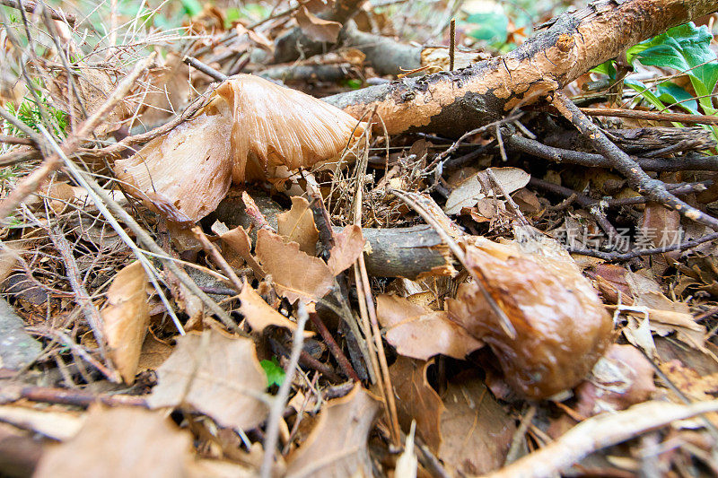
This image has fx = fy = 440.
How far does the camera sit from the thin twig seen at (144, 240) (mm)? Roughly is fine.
About 129 mm.
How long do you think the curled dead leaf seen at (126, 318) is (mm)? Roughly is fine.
About 34 mm.
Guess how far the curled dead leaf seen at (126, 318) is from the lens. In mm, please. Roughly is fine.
About 124 mm.
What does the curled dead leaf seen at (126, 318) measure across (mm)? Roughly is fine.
About 13 mm.
